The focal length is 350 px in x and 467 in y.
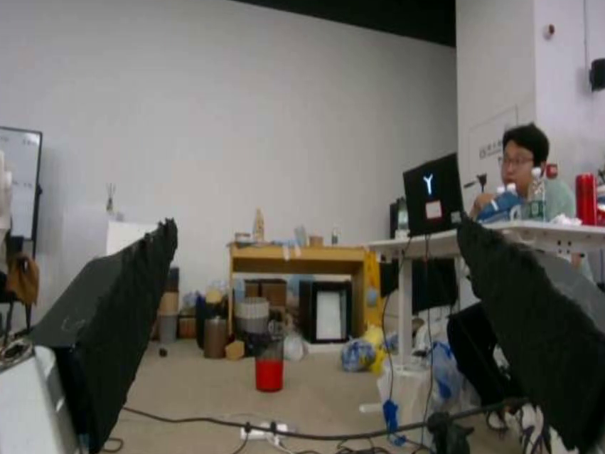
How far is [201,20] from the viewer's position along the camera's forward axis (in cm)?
431.6

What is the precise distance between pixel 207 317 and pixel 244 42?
8.893 feet

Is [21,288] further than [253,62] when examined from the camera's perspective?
No

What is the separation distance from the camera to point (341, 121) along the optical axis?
4.735 m

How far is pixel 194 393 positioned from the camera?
217.6 cm

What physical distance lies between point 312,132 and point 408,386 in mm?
3381

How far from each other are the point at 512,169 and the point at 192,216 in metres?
3.299

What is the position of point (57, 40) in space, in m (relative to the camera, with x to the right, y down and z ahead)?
(-2.747, -1.568, 3.807)

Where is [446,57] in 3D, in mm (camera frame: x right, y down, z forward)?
(2191, -1935, 5345)

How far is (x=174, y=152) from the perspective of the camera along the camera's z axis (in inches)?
160.07

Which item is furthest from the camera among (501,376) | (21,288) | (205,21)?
(205,21)

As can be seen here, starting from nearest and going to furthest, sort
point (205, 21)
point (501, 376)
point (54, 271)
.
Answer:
point (501, 376) → point (54, 271) → point (205, 21)

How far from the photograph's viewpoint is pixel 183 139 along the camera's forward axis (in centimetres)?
411.1

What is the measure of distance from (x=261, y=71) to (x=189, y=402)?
10.985 ft

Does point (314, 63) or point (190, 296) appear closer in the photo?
point (190, 296)

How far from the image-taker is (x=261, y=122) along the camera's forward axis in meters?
4.414

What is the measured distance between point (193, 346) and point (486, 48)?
3782mm

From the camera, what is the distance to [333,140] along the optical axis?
15.324ft

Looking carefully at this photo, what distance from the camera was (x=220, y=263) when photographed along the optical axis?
408.1cm

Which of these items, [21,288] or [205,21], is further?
[205,21]

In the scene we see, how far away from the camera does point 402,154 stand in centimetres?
495.4

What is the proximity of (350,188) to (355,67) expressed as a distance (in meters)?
1.312

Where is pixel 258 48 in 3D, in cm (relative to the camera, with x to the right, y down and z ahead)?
(-57.2, -173.5, 449.9)
